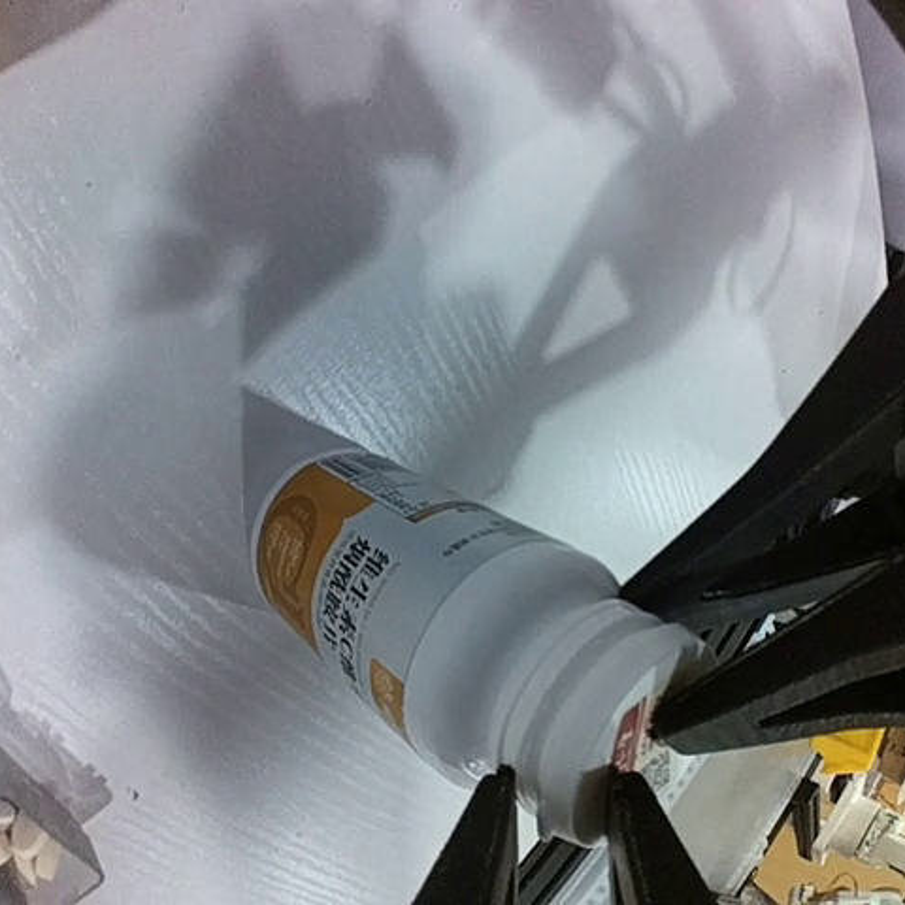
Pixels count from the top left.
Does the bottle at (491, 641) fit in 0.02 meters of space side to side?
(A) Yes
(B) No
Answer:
B
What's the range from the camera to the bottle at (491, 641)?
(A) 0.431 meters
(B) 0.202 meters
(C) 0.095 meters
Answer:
C
